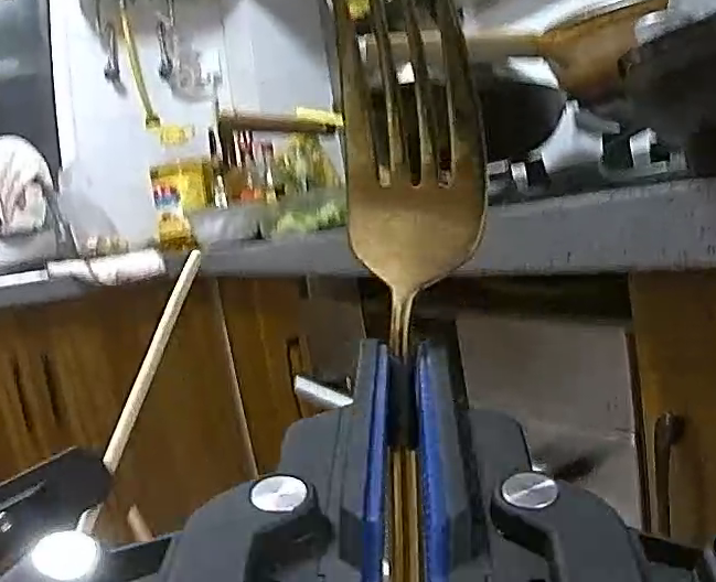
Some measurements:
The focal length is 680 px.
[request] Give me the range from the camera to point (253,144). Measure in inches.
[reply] 65.2
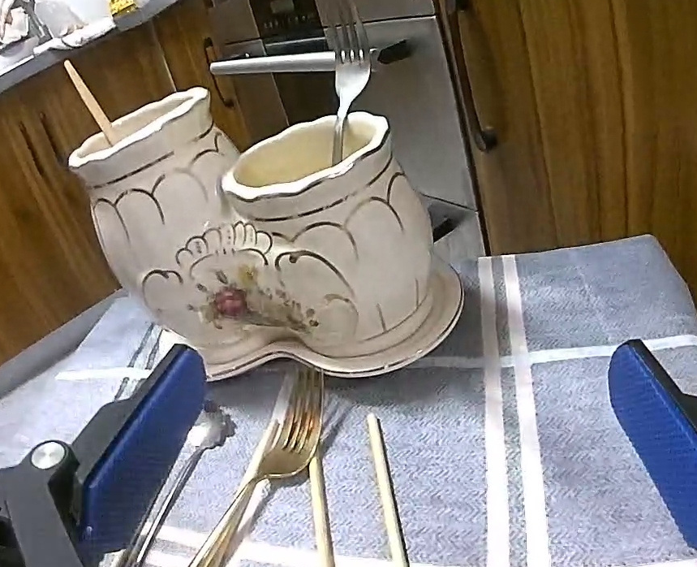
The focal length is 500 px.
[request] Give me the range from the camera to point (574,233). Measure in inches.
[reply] 16.2
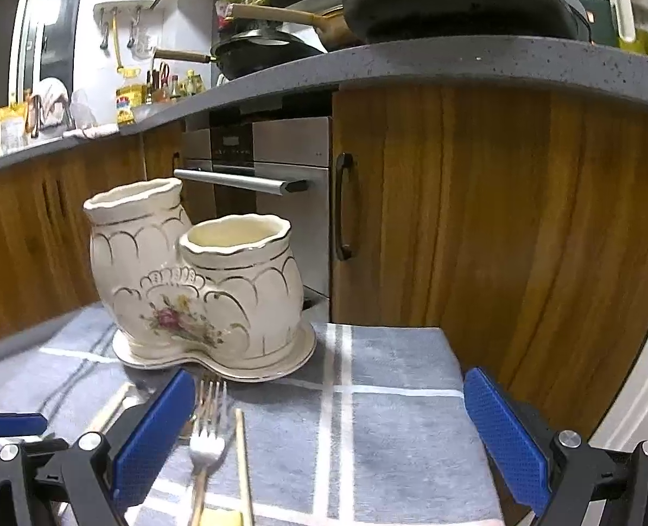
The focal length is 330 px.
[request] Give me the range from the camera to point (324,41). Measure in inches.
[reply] 25.0
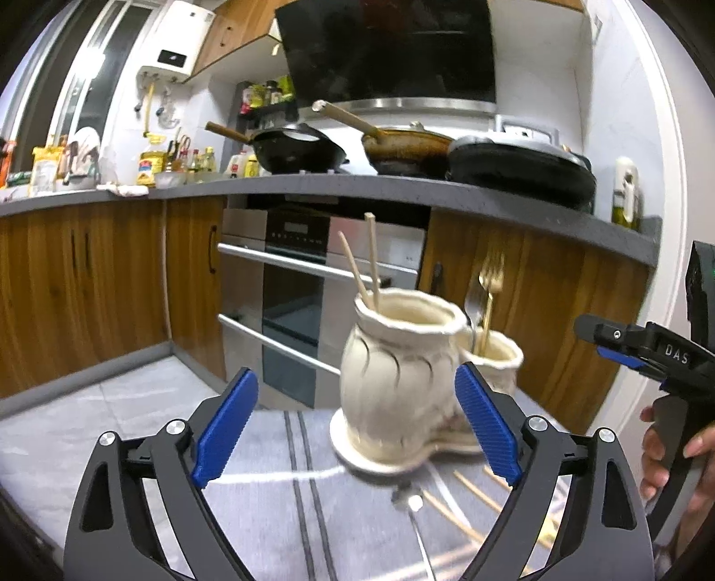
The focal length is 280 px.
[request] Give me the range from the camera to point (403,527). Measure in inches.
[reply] 6.1
